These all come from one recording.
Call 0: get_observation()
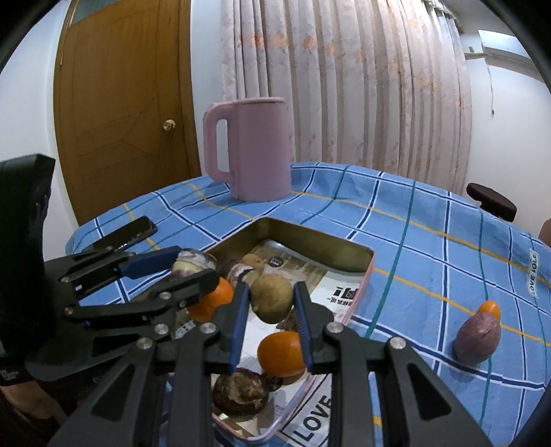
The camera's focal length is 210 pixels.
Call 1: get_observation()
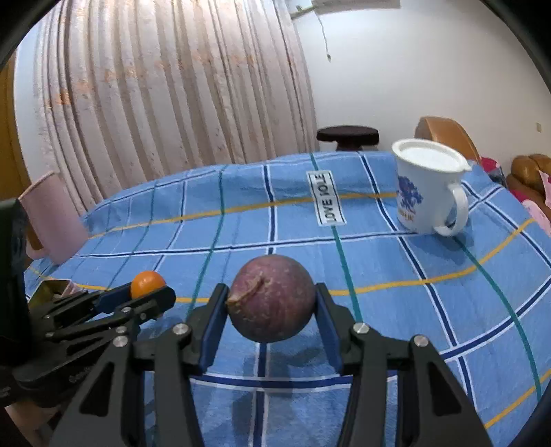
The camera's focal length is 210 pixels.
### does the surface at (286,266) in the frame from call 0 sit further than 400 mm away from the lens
No.

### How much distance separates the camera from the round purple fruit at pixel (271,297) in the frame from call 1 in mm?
91 mm.

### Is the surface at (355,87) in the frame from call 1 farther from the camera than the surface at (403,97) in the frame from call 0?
Yes.

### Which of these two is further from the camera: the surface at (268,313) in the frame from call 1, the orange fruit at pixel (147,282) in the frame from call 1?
The orange fruit at pixel (147,282) in the frame from call 1.

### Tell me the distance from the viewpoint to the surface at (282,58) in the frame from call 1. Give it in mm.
1538 mm.

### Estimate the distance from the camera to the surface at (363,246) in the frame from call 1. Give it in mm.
217 mm.

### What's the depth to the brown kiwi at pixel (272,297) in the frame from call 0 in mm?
107 mm.

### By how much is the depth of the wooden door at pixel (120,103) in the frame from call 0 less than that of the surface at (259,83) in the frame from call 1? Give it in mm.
810 mm.

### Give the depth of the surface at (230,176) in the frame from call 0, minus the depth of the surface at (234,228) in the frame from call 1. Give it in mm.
135 mm.

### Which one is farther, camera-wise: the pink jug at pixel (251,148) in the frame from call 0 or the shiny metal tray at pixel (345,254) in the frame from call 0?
The pink jug.

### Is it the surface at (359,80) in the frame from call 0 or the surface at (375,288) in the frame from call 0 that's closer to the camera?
The surface at (375,288) in the frame from call 0.

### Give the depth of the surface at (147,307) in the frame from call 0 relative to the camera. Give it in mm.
93 mm.

